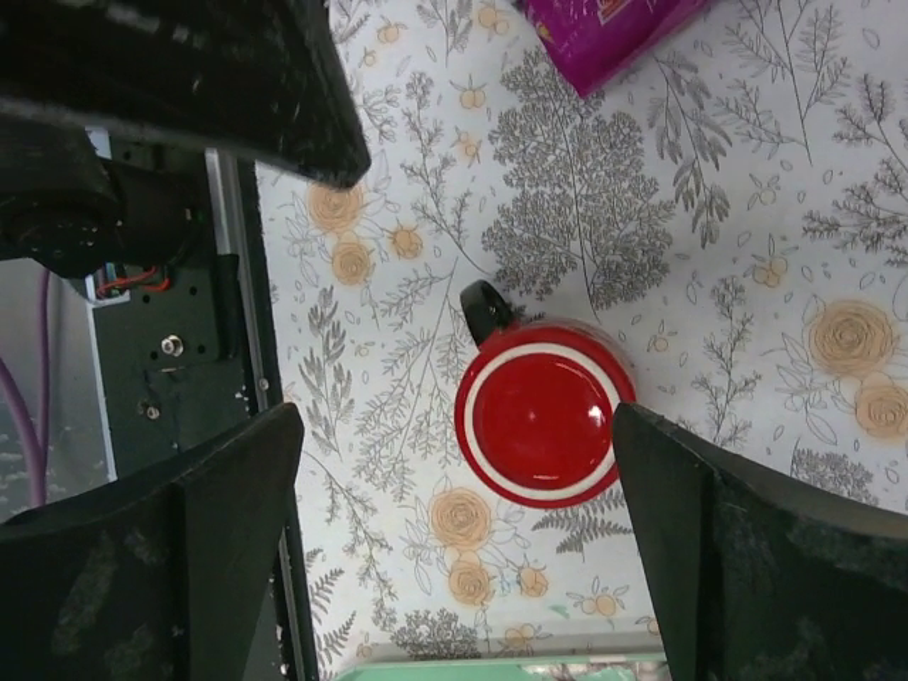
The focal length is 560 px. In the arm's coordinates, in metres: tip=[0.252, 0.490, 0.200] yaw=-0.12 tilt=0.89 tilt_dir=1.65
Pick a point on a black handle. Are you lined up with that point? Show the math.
Black handle: pixel (487, 312)
Spot straight below the gripper: (511, 389)
Error right in the picture ≈ -0.016 m
Error up in the picture ≈ 0.036 m
Picture right, in the arm's axes = (cos(yaw), sin(yaw)) = (cos(-0.12), sin(-0.12)) = (0.993, -0.120)
Picture up, in the arm's axes = (-sin(yaw), cos(yaw)) = (0.120, 0.993)
Move = error right × picture right + error up × picture up = -0.016 × (0.993, -0.120) + 0.036 × (0.120, 0.993) = (-0.012, 0.038) m
Target = tip + move = (0.252, 0.490) + (-0.012, 0.038) = (0.240, 0.528) m
Length of the move = √((-0.012)² + 0.038²) = 0.040 m
Lined up (within 0.02 m)? 0.040 ≥ 0.02, so no
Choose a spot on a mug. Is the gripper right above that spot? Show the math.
Mug: pixel (541, 390)
Spot straight below the gripper: (511, 389)
Error right in the picture ≈ 0.013 m
Error up in the picture ≈ 0.000 m
Picture right, in the arm's axes = (cos(yaw), sin(yaw)) = (cos(-0.12), sin(-0.12)) = (0.993, -0.120)
Picture up, in the arm's axes = (-sin(yaw), cos(yaw)) = (0.120, 0.993)
Move = error right × picture right + error up × picture up = 0.013 × (0.993, -0.120) + 0.000 × (0.120, 0.993) = (0.013, -0.002) m
Target = tip + move = (0.252, 0.490) + (0.013, -0.002) = (0.265, 0.488) m
Length of the move = √(0.013² + (-0.002)²) = 0.013 m
Lined up (within 0.02 m)? 0.013 < 0.02, so yes
